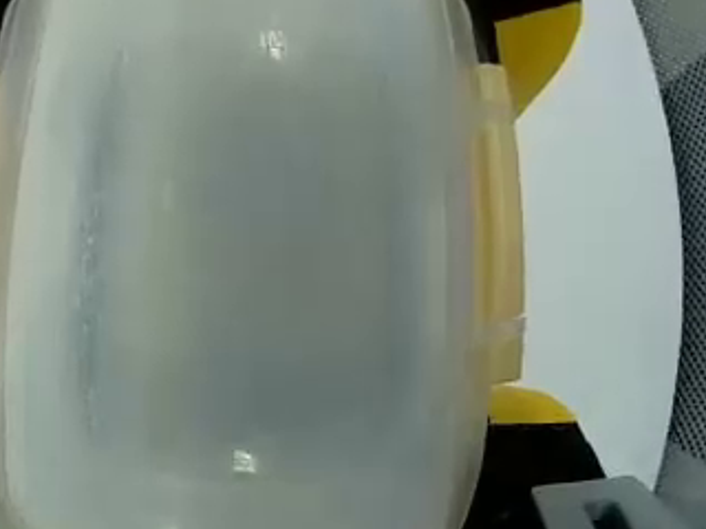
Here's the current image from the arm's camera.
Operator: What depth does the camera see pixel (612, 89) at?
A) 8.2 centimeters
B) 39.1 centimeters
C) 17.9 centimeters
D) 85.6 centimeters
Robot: C
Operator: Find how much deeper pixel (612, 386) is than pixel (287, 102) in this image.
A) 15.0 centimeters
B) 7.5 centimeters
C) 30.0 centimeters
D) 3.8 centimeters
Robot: D
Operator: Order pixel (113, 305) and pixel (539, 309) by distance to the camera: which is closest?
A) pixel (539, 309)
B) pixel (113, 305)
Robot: B
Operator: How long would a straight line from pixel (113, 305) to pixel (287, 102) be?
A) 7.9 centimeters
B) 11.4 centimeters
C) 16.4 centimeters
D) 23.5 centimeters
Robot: A
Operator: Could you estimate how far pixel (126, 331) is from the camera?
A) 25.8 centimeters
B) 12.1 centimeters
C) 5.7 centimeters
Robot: B
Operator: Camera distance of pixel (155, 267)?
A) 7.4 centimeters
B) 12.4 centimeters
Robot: B
